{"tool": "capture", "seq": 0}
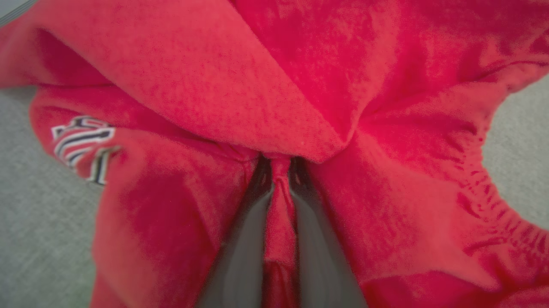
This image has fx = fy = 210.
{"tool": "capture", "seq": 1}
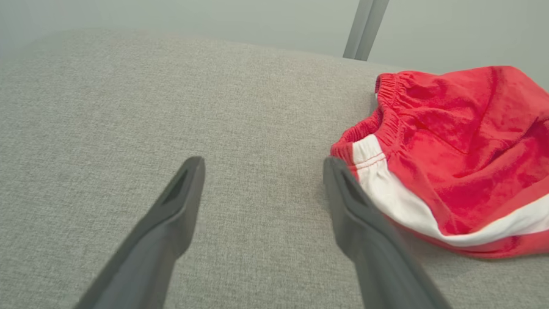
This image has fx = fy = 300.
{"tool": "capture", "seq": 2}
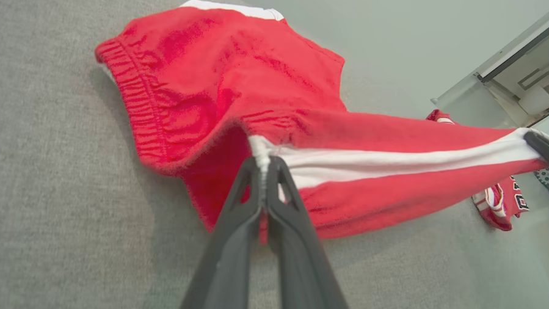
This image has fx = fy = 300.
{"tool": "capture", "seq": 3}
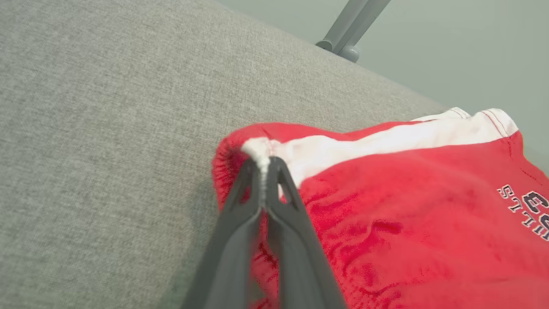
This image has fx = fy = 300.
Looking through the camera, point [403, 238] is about 146 mm away.
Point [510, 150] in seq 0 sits 105 mm from the camera.
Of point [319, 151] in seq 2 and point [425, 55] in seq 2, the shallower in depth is point [319, 151] in seq 2.
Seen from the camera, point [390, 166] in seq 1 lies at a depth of 188 mm.
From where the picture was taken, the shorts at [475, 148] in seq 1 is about 266 mm away.
